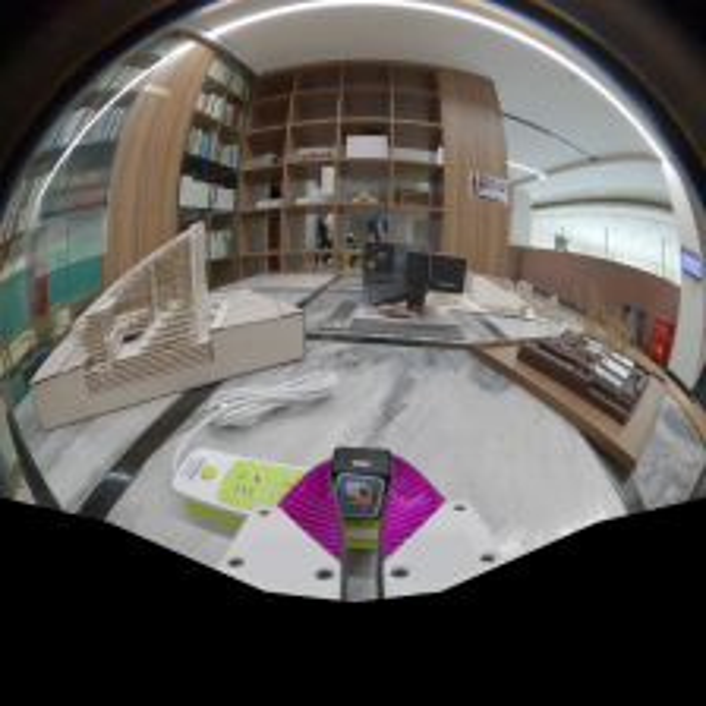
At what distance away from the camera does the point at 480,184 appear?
2.250 meters

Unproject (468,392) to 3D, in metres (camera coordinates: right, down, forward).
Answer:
(0.180, 0.063, 0.405)

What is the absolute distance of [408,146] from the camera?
8.945ft

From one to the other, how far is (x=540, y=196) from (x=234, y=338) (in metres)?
7.958

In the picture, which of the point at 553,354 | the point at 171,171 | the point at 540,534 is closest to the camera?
the point at 540,534

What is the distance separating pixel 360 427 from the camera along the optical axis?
32.7cm

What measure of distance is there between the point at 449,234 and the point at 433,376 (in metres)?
2.517

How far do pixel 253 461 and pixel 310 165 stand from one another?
10.260 ft

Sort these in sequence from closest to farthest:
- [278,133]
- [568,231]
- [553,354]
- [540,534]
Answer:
1. [540,534]
2. [553,354]
3. [278,133]
4. [568,231]

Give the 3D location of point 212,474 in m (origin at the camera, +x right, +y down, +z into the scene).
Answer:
(-0.124, 0.107, 0.202)

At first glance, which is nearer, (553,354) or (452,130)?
(553,354)

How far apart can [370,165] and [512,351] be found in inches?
110.06

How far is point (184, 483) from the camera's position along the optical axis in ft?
0.604

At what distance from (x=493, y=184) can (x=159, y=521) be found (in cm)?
327.1

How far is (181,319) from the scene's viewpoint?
0.348m

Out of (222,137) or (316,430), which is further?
(222,137)

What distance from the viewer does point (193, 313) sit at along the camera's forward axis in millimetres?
358

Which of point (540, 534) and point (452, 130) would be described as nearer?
point (540, 534)

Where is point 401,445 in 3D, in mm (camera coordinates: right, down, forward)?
(54, 106, 296)

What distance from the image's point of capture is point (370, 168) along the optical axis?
2589 millimetres

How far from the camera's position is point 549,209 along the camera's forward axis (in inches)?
199.47

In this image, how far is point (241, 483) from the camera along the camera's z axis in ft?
0.649

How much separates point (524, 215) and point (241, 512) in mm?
7957
